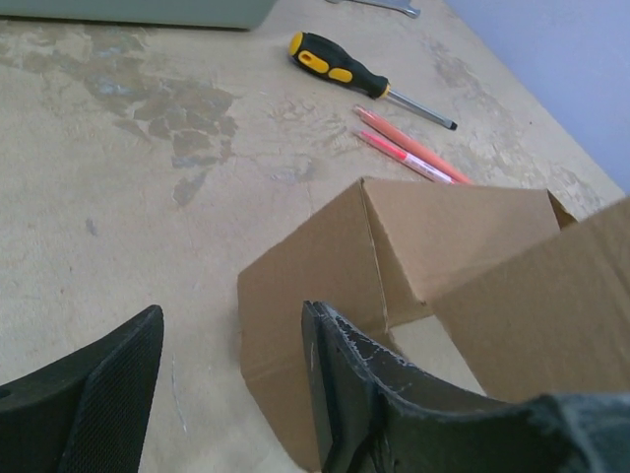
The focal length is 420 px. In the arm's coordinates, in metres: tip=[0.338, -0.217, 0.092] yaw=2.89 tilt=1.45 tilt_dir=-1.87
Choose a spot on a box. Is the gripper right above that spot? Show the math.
Box: at (514, 296)
Where the gripper would land: (184, 373)
Error right in the picture: about 0.057 m
Error up in the picture: about -0.013 m (measured parallel to the ground, though from here the point appears above the landing spot)
Picture right, in the arm's axes = (cos(yaw), sin(yaw)) = (cos(2.89), sin(2.89)) = (-0.969, 0.249)
Picture up, in the arm's axes = (-sin(yaw), cos(yaw)) = (-0.249, -0.969)
Move = error right * picture right + error up * picture up = 0.057 * (-0.969, 0.249) + (-0.013) * (-0.249, -0.969) = (-0.052, 0.027) m
Target = tip + move = (0.338, -0.217) + (-0.052, 0.027) = (0.286, -0.190) m
Distance to move = sqrt((-0.052)^2 + 0.027^2) = 0.059 m
Lined up (within 0.02 m)? 0.059 >= 0.02, so no
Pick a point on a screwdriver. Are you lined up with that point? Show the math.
Screwdriver: at (320, 56)
Where the gripper would land: (184, 373)
Error right in the picture: about 0.082 m
Error up in the picture: about 0.272 m
Picture right, in the arm's axes = (cos(yaw), sin(yaw)) = (cos(2.89), sin(2.89)) = (-0.969, 0.249)
Picture up, in the arm's axes = (-sin(yaw), cos(yaw)) = (-0.249, -0.969)
Move = error right * picture right + error up * picture up = 0.082 * (-0.969, 0.249) + 0.272 * (-0.249, -0.969) = (-0.147, -0.243) m
Target = tip + move = (0.338, -0.217) + (-0.147, -0.243) = (0.191, -0.460) m
Distance to move = sqrt((-0.147)^2 + (-0.243)^2) = 0.284 m
Lined up (within 0.02 m)? 0.284 >= 0.02, so no
